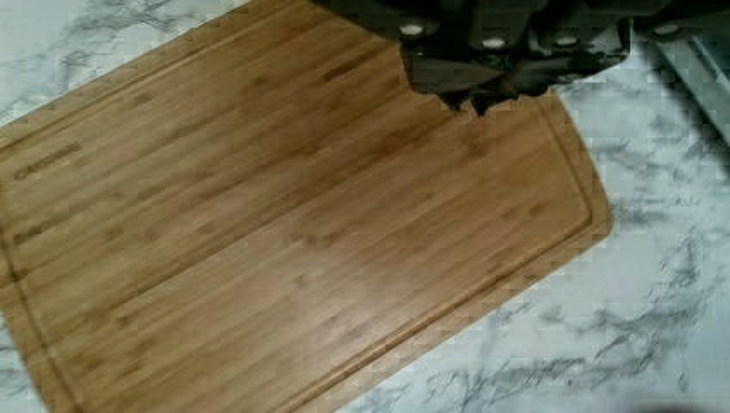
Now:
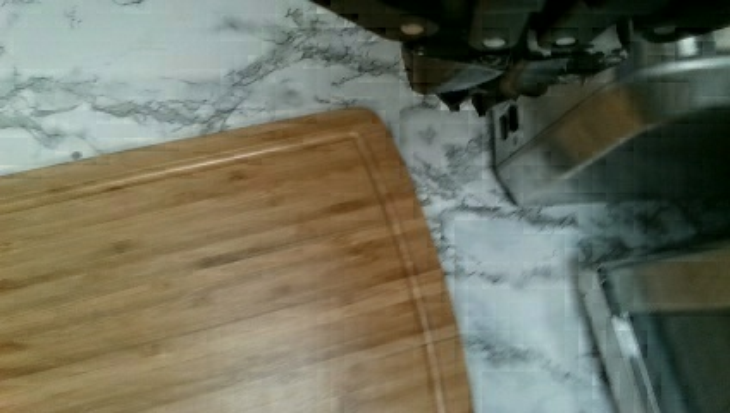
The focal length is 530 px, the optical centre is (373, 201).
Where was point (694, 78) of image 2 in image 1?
out of view
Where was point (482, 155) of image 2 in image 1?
out of view
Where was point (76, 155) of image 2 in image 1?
[191, 31]
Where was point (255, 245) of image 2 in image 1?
[361, 54]
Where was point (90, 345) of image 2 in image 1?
[260, 159]
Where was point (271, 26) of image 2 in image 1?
out of view
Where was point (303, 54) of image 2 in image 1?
out of view
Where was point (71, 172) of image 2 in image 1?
[197, 37]
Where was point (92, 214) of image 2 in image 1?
[225, 64]
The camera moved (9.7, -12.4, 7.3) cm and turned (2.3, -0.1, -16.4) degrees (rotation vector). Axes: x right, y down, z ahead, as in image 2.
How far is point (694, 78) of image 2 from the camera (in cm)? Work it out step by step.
Same point in image 1: out of view, so can't triangulate
Depth ≈ 21.6 cm
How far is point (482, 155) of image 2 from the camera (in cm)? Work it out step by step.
Same point in image 1: out of view, so can't triangulate
Depth ≈ 39.2 cm
